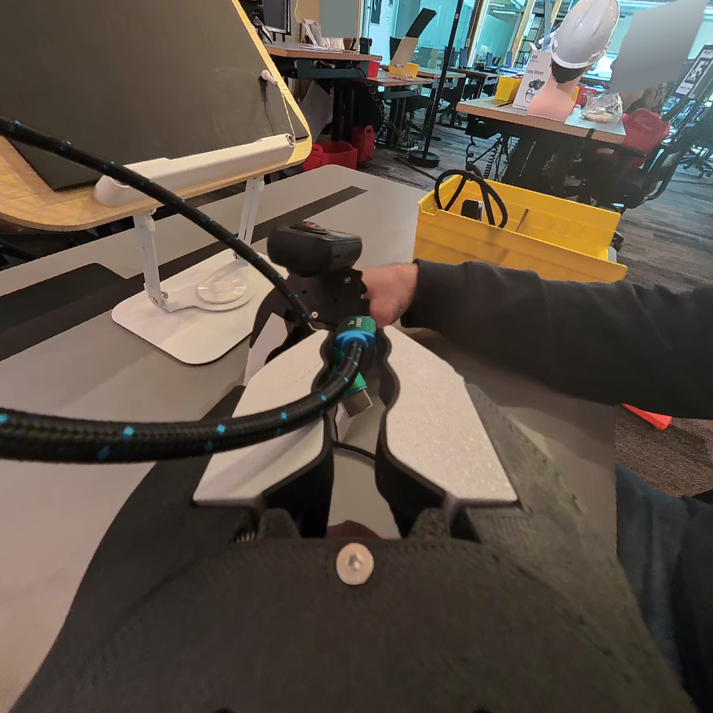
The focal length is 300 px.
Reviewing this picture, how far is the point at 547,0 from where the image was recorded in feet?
13.71

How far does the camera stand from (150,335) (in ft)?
1.14

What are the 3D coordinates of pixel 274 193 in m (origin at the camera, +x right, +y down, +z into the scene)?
(-0.188, -0.375, 0.687)

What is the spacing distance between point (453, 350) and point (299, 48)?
99.92 inches

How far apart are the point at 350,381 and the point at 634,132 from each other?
2649 mm

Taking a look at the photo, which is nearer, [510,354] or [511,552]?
[511,552]

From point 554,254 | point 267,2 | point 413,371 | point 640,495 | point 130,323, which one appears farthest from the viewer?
point 267,2

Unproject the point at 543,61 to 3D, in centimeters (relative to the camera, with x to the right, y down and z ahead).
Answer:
(90.4, -142.6, 144.6)

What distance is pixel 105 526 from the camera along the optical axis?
22.0 centimetres

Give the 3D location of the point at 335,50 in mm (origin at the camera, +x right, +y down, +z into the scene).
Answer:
(-152, -2255, 2203)

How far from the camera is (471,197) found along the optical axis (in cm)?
57.8

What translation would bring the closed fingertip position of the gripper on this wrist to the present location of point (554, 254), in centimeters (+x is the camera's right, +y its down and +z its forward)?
(26.1, -12.3, 25.1)

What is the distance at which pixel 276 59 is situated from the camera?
6.302 ft

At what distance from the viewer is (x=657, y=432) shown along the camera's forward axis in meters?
1.21

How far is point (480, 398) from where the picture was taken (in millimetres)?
88

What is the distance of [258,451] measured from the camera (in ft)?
0.24

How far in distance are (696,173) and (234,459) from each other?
24.703 ft

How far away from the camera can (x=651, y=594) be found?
0.744 feet

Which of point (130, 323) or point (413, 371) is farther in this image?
point (130, 323)

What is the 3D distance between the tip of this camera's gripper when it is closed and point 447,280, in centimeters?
22.0

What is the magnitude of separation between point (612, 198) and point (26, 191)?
2.76 metres

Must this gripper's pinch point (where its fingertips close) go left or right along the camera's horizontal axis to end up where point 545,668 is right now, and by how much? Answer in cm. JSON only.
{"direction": "right", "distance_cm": 2.4}

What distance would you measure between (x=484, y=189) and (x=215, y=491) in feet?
1.51

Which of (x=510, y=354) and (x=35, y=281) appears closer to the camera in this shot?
(x=510, y=354)

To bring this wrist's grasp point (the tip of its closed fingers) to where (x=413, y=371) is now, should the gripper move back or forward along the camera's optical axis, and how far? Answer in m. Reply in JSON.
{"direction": "back", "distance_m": 0.044}

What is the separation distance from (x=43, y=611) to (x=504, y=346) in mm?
429

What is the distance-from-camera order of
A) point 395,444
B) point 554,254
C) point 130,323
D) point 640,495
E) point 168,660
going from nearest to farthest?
1. point 168,660
2. point 395,444
3. point 640,495
4. point 130,323
5. point 554,254
